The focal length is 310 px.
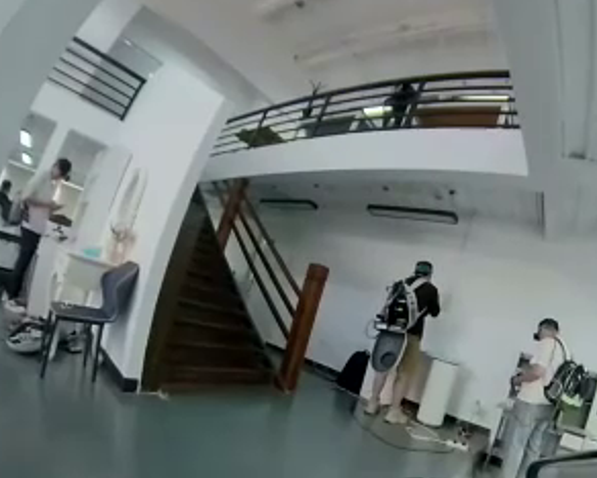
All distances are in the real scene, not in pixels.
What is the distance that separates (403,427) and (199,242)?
3.382 metres

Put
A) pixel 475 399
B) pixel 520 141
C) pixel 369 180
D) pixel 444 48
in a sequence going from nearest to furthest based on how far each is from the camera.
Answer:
pixel 520 141
pixel 475 399
pixel 369 180
pixel 444 48

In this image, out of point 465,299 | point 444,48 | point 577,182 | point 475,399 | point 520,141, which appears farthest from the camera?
point 444,48

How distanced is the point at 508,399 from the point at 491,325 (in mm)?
873

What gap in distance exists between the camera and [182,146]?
8.204 feet

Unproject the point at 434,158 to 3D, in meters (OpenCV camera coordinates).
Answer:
(1.221, -0.825, 2.823)

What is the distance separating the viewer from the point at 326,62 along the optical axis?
23.721ft

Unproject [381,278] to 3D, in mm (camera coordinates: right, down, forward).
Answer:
(1100, 521, 4147)

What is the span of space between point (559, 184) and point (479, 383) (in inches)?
88.79

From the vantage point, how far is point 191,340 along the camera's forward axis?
9.195 feet

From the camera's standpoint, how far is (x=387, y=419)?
2564 millimetres

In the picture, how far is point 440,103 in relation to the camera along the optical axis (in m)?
3.314

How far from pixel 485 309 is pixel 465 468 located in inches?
74.04

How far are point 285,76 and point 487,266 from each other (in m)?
6.497

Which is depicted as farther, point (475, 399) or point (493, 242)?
point (493, 242)

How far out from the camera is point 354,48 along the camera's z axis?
6.418 m

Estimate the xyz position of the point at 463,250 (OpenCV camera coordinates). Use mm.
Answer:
(1973, 61, 3476)

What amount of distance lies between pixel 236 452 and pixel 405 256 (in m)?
3.225

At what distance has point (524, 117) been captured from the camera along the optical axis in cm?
165.0

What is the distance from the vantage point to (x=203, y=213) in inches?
93.31

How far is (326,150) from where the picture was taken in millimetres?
3953

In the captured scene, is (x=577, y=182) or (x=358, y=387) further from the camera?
(x=358, y=387)

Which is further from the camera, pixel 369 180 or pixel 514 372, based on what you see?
pixel 369 180
